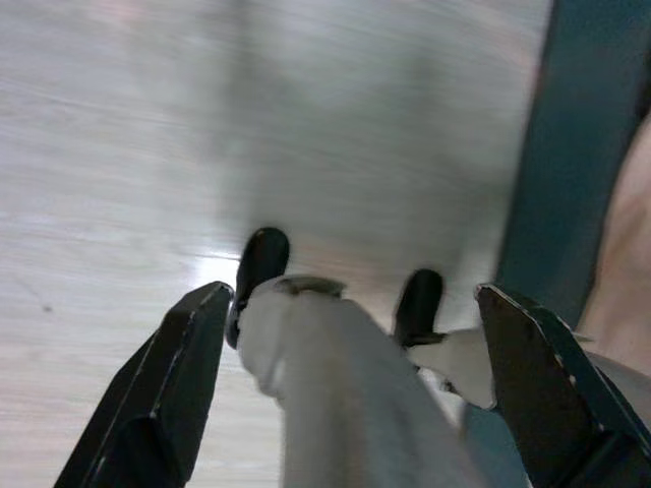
Operator: If I drew a straight line from the pale wooden floor at (x=153, y=123) to the point at (x=119, y=165), how long would it be (centimeters)?
Robot: 7.4cm
Operator: From where the camera is, is the point at (x=556, y=456) the more distant one compared to the point at (x=186, y=187)?
Robot: nope
Operator: what depth is the pale wooden floor at (x=153, y=123) at
[centimeters]
Robot: 57.5cm
